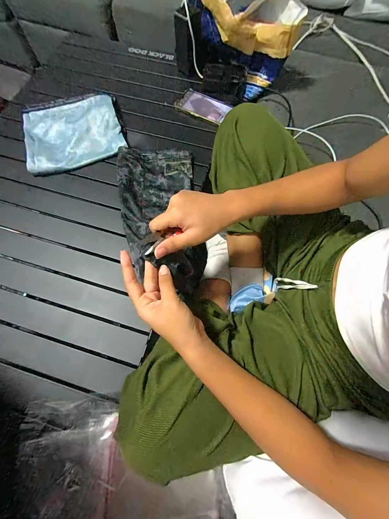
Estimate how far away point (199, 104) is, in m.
0.61
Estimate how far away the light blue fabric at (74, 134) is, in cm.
56.8
